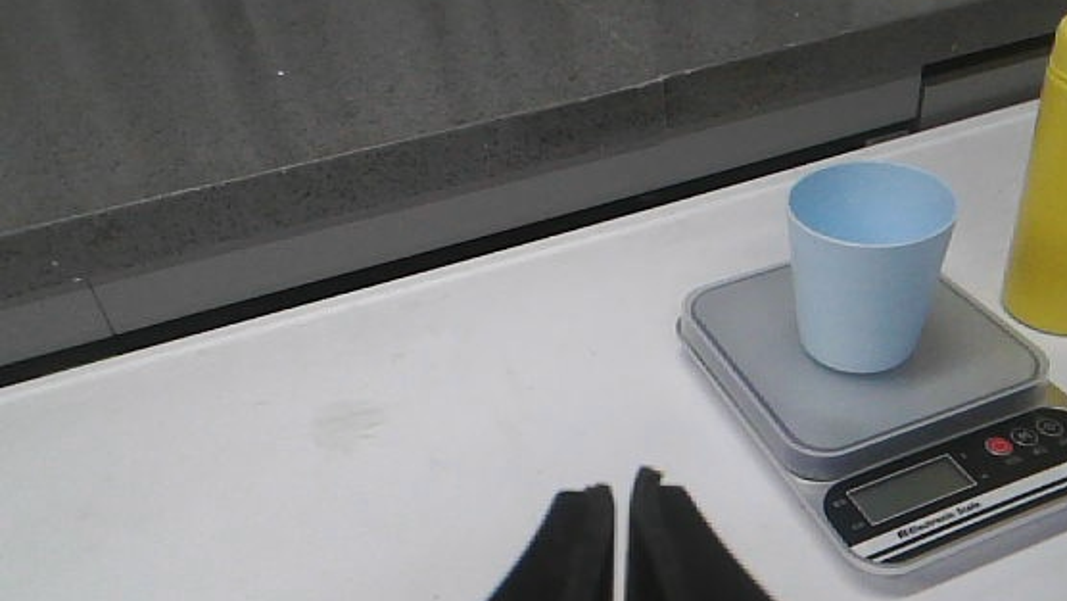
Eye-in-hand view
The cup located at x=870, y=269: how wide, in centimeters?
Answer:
6.6 centimeters
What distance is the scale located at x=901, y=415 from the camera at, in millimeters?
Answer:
437 millimeters
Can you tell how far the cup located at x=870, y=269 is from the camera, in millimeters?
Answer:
409 millimeters
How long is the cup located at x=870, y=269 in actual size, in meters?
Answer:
0.101 meters
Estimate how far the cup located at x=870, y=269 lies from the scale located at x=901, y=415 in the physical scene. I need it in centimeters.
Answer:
7.5 centimeters
